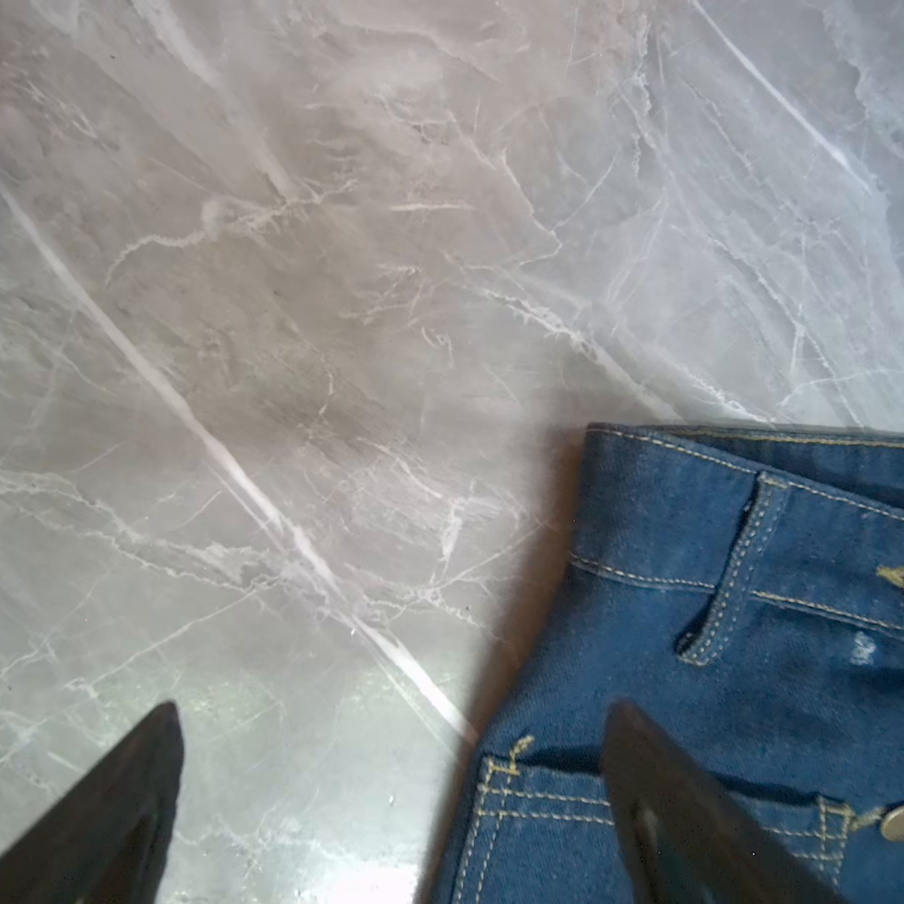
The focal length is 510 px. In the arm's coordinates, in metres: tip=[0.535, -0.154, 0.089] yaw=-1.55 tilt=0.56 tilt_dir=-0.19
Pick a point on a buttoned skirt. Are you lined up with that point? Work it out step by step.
Buttoned skirt: at (826, 665)
Going straight down, the gripper lands at: (363, 630)
Error right in the picture ≈ 0.156 m
Error up in the picture ≈ -0.014 m
Picture right, in the arm's axes = (cos(yaw), sin(yaw)) = (cos(-1.55), sin(-1.55)) = (0.021, -1.000)
Picture up, in the arm's axes = (-sin(yaw), cos(yaw)) = (1.000, 0.021)
Move = error right * picture right + error up * picture up = 0.156 * (0.021, -1.000) + (-0.014) * (1.000, 0.021) = (-0.011, -0.156) m
Goal = tip + move = (0.535, -0.154) + (-0.011, -0.156) = (0.524, -0.310) m
Distance to move = sqrt((-0.011)^2 + (-0.156)^2) = 0.156 m
Lined up (within 0.02 m)? 0.156 >= 0.02, so no
